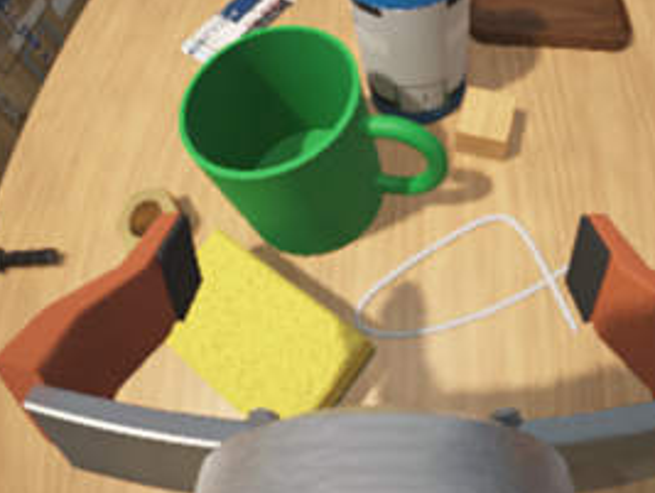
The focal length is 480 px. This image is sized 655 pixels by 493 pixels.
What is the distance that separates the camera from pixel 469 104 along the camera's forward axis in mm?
249

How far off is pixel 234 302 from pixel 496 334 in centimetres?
12.6

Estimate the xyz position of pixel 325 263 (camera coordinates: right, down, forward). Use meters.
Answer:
(-0.001, 0.009, 0.259)

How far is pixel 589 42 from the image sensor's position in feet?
0.86

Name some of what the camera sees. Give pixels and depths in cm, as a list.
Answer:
- nut (143,214): 28.5 cm
- bolt (20,258): 29.2 cm
- mug (285,116): 27.0 cm
- sponge (266,337): 21.3 cm
- block (484,123): 24.2 cm

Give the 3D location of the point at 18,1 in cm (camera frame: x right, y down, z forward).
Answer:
(-44.9, -31.4, 52.4)

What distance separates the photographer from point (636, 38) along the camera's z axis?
0.27 meters

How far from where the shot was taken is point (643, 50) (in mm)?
260

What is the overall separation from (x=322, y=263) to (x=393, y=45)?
11.8 cm

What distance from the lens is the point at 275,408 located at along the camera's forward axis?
201mm

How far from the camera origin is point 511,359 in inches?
8.65

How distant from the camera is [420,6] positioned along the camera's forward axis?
19.0cm

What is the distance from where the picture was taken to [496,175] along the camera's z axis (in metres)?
0.25
